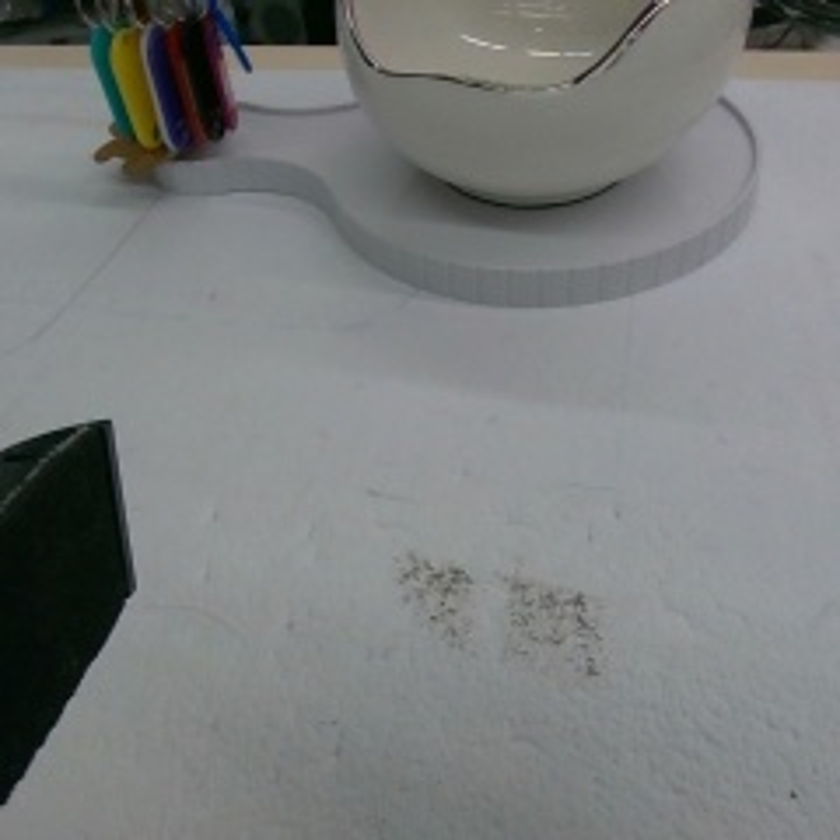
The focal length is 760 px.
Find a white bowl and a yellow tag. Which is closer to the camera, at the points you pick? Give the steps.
White bowl: at (533, 96), depth: about 21.4 cm
Yellow tag: at (131, 71), depth: about 28.9 cm
Compare the depths: 21.4 < 28.9
Closer to the camera: white bowl
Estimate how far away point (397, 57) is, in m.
0.27
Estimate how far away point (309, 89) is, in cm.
39.1
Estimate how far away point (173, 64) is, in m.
0.29
